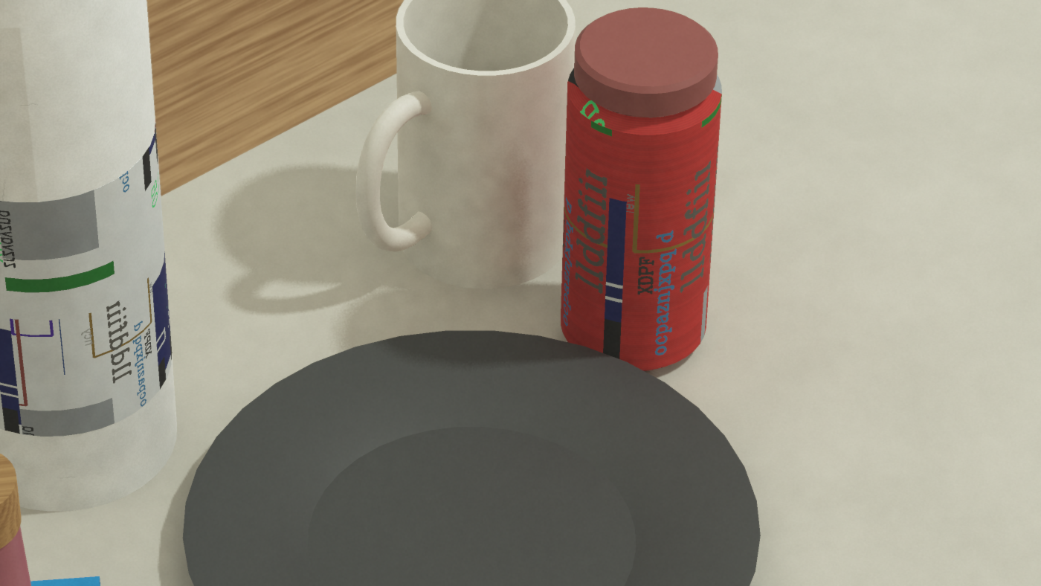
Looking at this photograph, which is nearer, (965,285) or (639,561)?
(639,561)

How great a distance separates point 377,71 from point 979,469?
132.0 centimetres

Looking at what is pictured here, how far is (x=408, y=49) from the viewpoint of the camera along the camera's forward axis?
1345 millimetres

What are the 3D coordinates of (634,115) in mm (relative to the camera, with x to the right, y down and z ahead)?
(44, -68, 1276)

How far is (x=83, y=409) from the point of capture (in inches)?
49.86

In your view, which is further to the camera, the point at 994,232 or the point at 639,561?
the point at 994,232

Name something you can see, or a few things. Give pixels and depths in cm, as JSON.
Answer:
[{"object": "jar", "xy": [640, 186], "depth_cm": 129.5}]

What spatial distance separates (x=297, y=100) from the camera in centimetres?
255.8

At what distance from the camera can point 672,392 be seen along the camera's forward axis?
4.381 feet

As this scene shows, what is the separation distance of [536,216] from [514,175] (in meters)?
0.028

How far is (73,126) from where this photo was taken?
3.877 feet

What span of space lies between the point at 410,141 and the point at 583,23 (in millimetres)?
202

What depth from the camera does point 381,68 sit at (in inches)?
102.02

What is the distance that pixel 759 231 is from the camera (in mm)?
1436

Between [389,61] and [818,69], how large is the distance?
1.101 meters

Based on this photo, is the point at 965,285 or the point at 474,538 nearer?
the point at 474,538

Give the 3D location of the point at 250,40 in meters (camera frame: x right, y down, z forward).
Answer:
(-0.213, -0.199, 2.616)

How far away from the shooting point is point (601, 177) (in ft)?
4.259
